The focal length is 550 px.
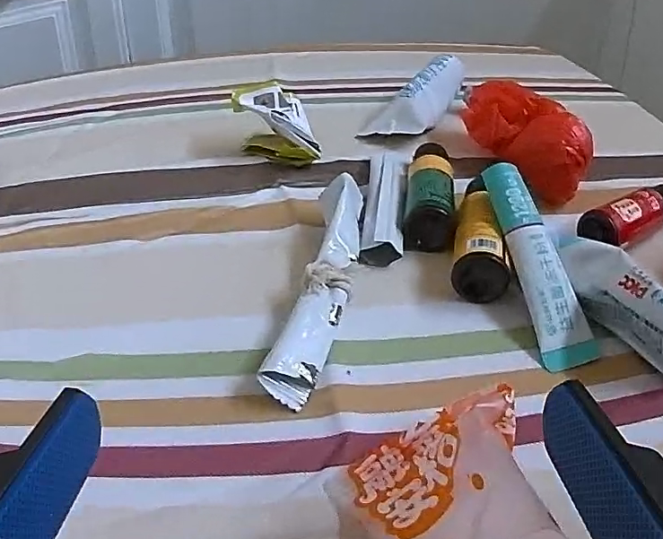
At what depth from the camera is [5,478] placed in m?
0.076

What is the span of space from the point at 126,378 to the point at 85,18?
679 mm

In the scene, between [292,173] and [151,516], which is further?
[292,173]

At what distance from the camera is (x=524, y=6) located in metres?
0.791

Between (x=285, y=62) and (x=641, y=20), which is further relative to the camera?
(x=641, y=20)

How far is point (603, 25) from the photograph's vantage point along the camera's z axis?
0.830 metres

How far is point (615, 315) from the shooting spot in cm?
18.6

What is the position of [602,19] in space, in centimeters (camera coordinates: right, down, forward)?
(48.7, -43.8, 82.1)

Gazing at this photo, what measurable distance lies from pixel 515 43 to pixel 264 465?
0.868 metres

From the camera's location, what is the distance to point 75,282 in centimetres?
22.4

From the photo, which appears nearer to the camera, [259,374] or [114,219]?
[259,374]

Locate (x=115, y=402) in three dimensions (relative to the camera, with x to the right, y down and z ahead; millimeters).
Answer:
(-74, 46, 175)

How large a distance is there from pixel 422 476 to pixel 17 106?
440 millimetres

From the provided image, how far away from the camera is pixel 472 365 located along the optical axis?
7.48 inches

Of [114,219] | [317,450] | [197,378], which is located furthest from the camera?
[114,219]

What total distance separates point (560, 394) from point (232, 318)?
5.27 inches

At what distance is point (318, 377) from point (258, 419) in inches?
1.01

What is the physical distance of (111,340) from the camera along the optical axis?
0.198 m

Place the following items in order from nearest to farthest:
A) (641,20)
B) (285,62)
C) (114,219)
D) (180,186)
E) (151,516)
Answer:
1. (151,516)
2. (114,219)
3. (180,186)
4. (285,62)
5. (641,20)

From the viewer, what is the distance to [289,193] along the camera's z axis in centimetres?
28.0

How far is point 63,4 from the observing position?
2.105 ft

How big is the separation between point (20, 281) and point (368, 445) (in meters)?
0.172

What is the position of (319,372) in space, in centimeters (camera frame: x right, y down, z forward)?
(-0.4, 3.5, 18.2)
